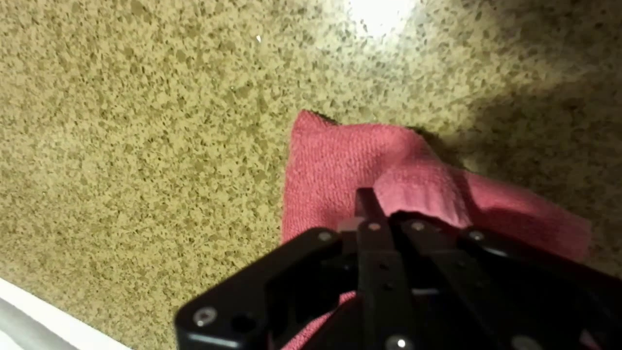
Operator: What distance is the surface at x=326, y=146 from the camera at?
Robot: about 200 millimeters
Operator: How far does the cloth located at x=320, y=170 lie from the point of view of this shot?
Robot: about 201 millimeters
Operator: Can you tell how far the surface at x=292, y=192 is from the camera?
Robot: about 212 millimeters
